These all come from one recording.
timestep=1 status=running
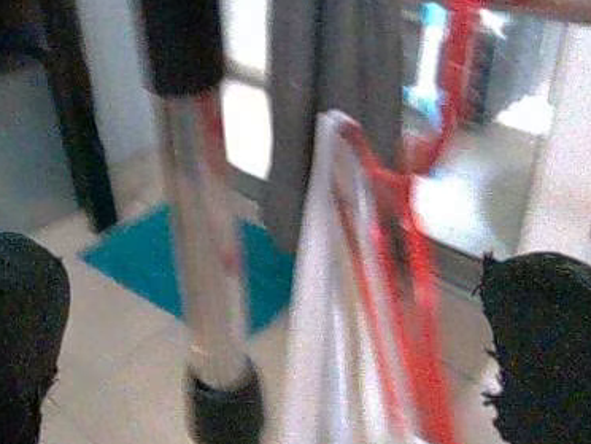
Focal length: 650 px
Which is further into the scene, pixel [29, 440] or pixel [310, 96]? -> Pixel [310, 96]
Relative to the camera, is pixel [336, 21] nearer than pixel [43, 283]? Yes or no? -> No
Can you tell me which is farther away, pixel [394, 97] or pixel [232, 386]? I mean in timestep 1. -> Pixel [394, 97]
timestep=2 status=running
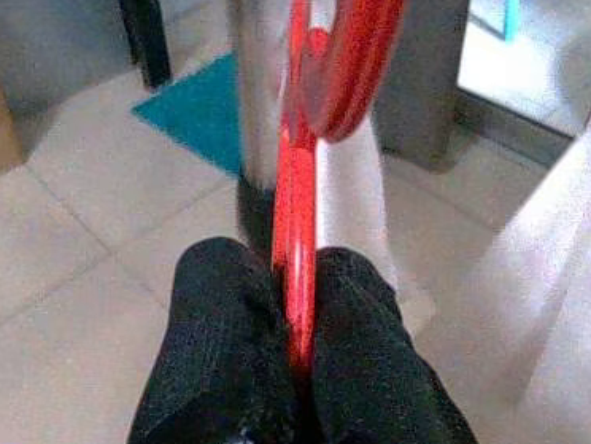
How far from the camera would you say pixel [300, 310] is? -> Roughly 7.7 cm
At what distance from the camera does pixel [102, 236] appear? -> Roughly 116.6 cm
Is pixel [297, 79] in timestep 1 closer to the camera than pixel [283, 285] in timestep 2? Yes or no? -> No
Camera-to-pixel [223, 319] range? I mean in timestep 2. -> Roughly 7.2 cm
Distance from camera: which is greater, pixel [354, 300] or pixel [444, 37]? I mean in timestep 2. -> Pixel [444, 37]
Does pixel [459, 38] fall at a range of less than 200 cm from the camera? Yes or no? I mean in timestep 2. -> Yes
